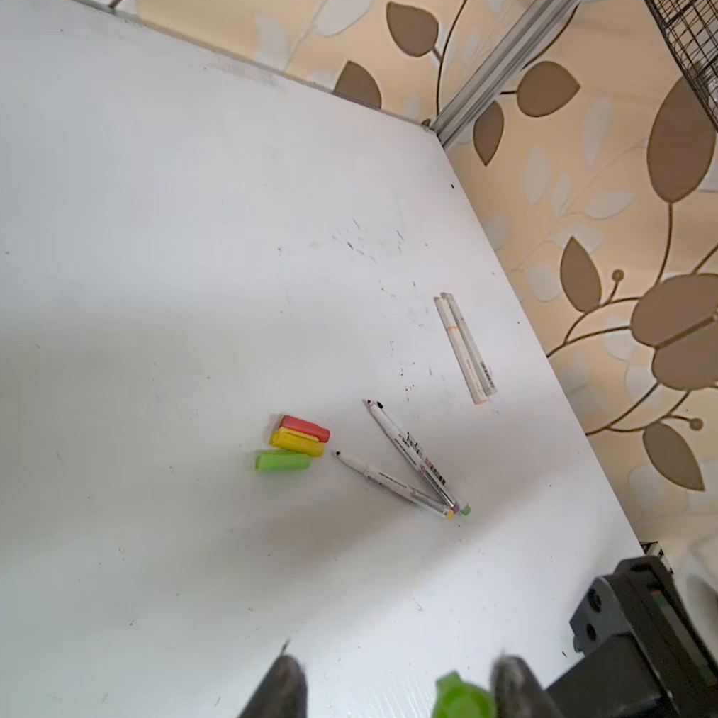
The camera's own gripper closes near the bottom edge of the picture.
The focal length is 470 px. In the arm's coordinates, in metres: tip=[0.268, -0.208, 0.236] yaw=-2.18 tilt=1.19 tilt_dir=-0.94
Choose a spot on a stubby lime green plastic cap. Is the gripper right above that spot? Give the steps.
Stubby lime green plastic cap: at (467, 714)
Spot straight below the gripper: (398, 688)
Offset right in the image ≈ 0.006 m
Offset up in the image ≈ -0.005 m
Image right, in the arm's axes = (cos(yaw), sin(yaw)) = (cos(-2.18), sin(-2.18)) = (-0.572, -0.820)
Image up, in the arm's axes = (-sin(yaw), cos(yaw)) = (0.820, -0.572)
Move = offset right · image right + offset up · image up = 0.006 · (-0.572, -0.820) + (-0.005) · (0.820, -0.572) = (-0.008, -0.002) m
New position = tip + move = (0.268, -0.208) + (-0.008, -0.002) = (0.260, -0.210) m
Distance to move = √((-0.008)² + (-0.002)²) = 0.008 m
Lined up (within 0.02 m)? 0.008 < 0.02, so yes
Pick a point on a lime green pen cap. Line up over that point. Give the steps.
Lime green pen cap: at (273, 460)
Spot straight below the gripper: (398, 688)
Offset right in the image ≈ 0.055 m (measured parallel to the ground, though from here the point appears left of the landing spot)
Offset up in the image ≈ 0.161 m
Image right, in the arm's axes = (cos(yaw), sin(yaw)) = (cos(-2.18), sin(-2.18)) = (-0.572, -0.820)
Image up, in the arm's axes = (-sin(yaw), cos(yaw)) = (0.820, -0.572)
Move = offset right · image right + offset up · image up = 0.055 · (-0.572, -0.820) + 0.161 · (0.820, -0.572) = (0.101, -0.137) m
New position = tip + move = (0.268, -0.208) + (0.101, -0.137) = (0.369, -0.345) m
Distance to move = √(0.101² + (-0.137)²) = 0.170 m
Lined up before moving (within 0.02 m)? 0.170 ≥ 0.02, so no
